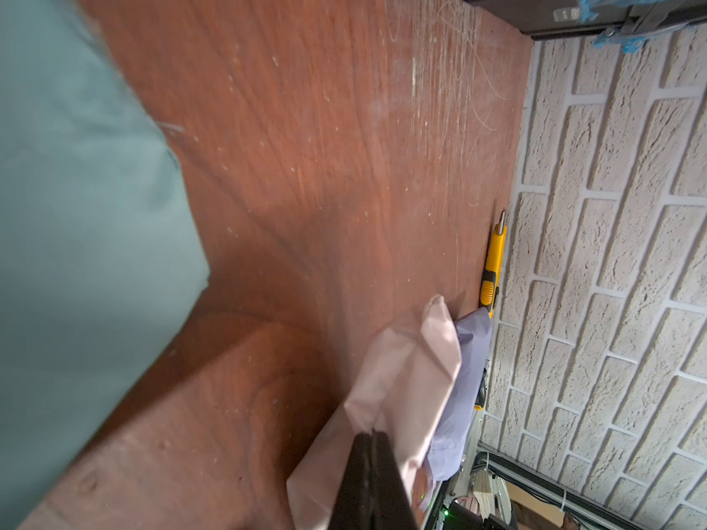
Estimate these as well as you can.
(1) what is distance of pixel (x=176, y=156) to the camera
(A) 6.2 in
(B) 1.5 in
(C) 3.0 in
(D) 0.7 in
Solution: C
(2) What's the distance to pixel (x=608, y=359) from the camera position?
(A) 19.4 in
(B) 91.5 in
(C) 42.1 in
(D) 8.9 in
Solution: A
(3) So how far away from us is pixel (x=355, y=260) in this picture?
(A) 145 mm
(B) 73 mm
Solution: A
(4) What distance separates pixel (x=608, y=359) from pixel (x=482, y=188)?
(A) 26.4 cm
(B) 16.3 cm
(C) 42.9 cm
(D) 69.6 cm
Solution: C
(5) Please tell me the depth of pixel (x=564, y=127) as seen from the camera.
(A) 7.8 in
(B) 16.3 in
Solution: B
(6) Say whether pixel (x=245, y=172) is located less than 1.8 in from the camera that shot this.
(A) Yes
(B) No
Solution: B
